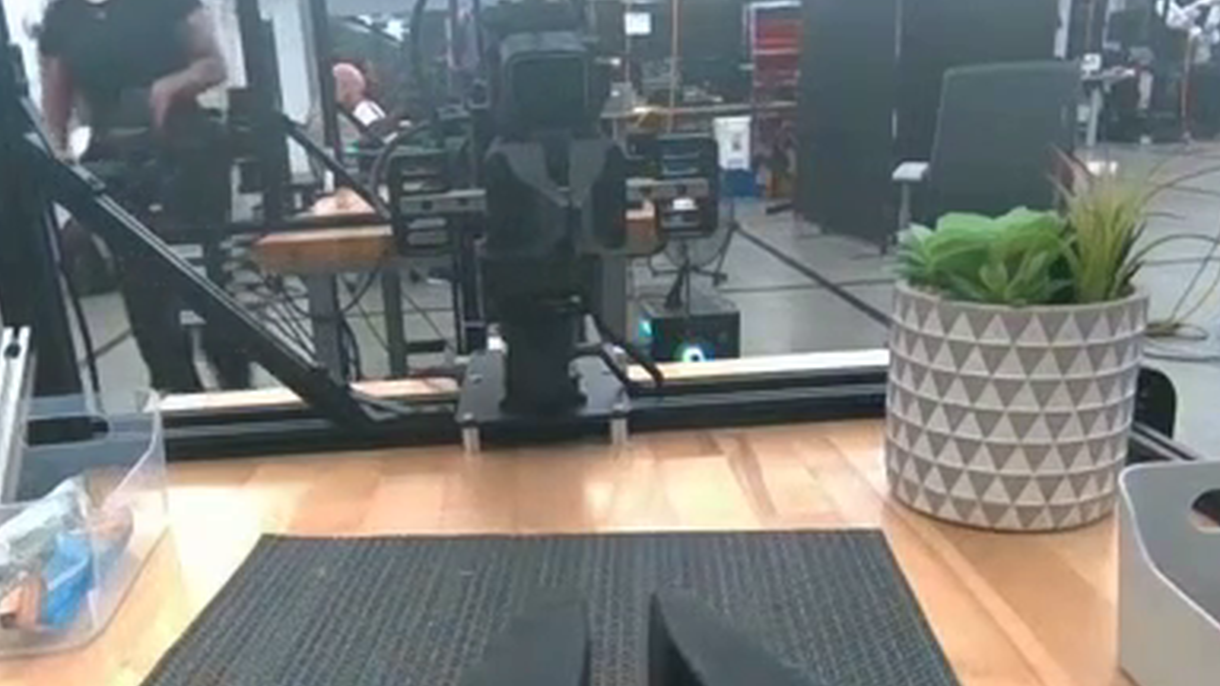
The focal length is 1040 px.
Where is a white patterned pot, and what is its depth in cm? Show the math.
Pixel: (1015, 379)
Endpoints: (1009, 529), (1018, 310)
Span in pixels = √((1018 − 1009)² + (529 − 310)²) = 219 px
Real span ≈ 12.0 cm
Distance = focal length × real span ÷ span in pixels = 1040 × 12.0 ÷ 219 = 57.0 cm
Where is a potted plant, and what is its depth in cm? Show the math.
Pixel: (1021, 303)
Endpoints: (995, 529), (1032, 210)
Span in pixels = √((1032 − 995)² + (529 − 210)²) = 321 px
Real span ≈ 17.4 cm
Distance = focal length × real span ÷ span in pixels = 1040 × 17.4 ÷ 321 = 56.4 cm
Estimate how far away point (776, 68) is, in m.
4.307
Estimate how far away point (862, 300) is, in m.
4.008
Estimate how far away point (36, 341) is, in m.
0.741
